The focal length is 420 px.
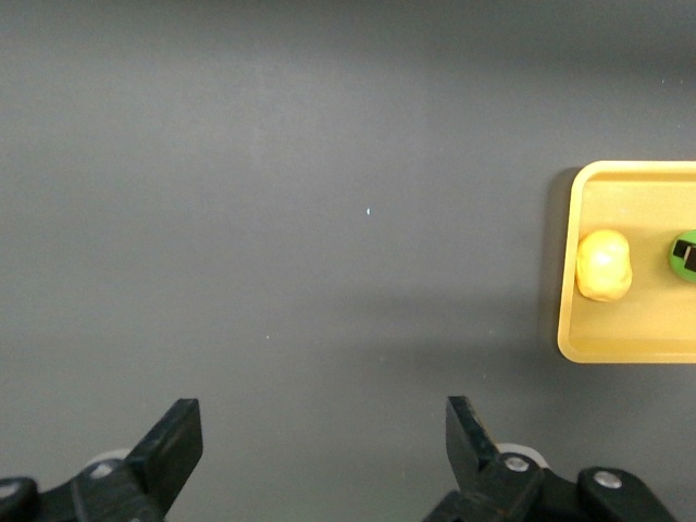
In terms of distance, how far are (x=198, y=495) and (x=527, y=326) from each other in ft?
1.78

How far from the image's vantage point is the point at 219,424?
60.6 centimetres

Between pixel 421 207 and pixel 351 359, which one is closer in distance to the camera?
pixel 421 207

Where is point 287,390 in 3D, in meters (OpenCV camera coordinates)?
(-0.090, 0.178, 0.597)

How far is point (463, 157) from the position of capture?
541mm

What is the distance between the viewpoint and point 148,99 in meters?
0.53

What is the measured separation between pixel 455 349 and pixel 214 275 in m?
0.34

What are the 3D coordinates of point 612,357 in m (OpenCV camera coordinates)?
(0.352, 0.123, 0.562)

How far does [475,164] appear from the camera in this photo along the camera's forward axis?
543 mm

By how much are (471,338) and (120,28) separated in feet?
1.98

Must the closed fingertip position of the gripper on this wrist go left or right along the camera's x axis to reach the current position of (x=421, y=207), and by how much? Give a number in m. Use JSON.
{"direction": "right", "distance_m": 0.102}

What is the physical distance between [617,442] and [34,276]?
2.810ft

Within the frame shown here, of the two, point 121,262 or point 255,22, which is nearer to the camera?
point 255,22

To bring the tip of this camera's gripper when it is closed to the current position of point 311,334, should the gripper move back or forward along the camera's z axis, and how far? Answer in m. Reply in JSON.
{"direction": "forward", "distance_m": 0.418}

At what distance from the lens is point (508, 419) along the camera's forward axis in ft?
1.99

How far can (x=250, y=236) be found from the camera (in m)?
0.56

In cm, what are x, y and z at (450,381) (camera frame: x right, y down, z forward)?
(14.0, 16.3, 59.5)

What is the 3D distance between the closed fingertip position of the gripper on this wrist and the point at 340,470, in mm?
514

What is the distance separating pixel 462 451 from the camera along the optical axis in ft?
0.42

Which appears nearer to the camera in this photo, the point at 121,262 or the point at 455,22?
the point at 455,22

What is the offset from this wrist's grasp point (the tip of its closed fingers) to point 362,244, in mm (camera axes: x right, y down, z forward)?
(25, -91, 397)

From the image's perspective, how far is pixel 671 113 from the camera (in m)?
0.53

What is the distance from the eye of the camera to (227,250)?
0.56m

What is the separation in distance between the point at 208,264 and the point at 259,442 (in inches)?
10.56

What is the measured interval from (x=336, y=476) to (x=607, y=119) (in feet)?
2.02
